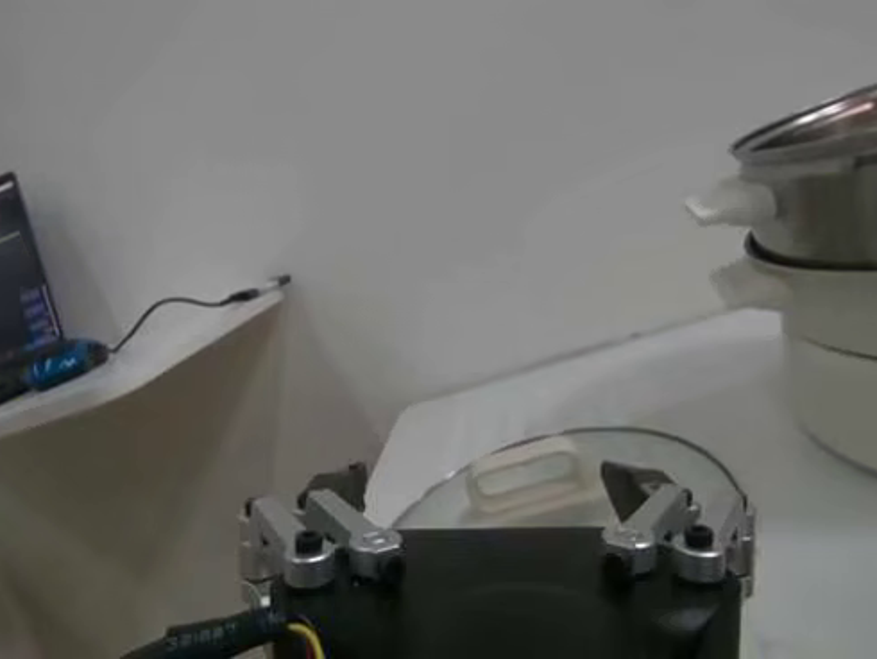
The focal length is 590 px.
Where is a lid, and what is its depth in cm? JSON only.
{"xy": [543, 484], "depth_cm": 42.2}
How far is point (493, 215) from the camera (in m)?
0.72
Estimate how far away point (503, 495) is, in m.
0.42
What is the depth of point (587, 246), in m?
0.71
